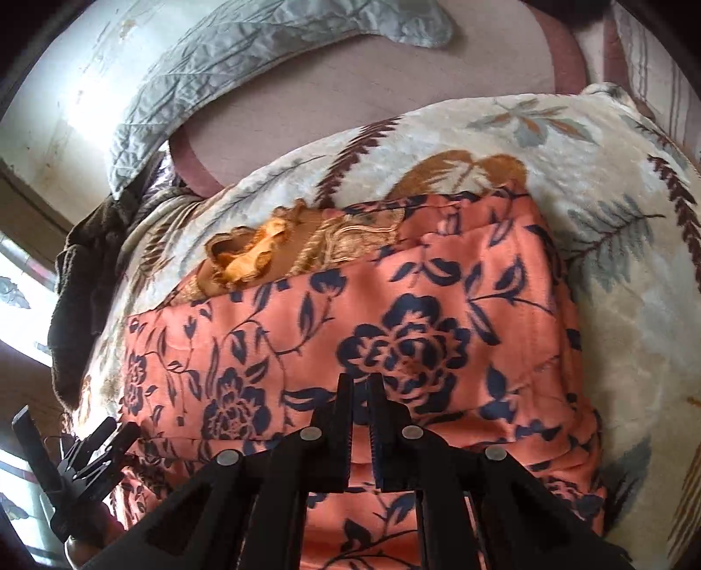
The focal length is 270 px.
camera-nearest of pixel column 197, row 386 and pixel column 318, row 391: pixel column 318, row 391
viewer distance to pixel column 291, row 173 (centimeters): 30.6
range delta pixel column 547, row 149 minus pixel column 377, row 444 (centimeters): 10.6
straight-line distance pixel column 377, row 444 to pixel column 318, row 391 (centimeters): 8.6
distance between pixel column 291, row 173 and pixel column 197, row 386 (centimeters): 26.8
